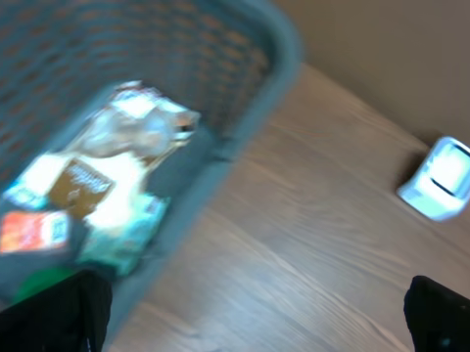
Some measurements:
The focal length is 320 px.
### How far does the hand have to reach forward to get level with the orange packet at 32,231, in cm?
26.5 centimeters.

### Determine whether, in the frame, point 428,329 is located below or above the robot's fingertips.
Below.

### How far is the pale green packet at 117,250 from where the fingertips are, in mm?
382 millimeters.

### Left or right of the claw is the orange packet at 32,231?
Left.

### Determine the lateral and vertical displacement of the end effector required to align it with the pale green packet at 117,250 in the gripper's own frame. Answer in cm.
Left 18.3 centimeters; down 20.3 centimeters.

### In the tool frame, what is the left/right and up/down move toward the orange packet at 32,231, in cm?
Left 28.8 centimeters; down 17.1 centimeters.

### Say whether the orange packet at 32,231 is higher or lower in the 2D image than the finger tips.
Higher.

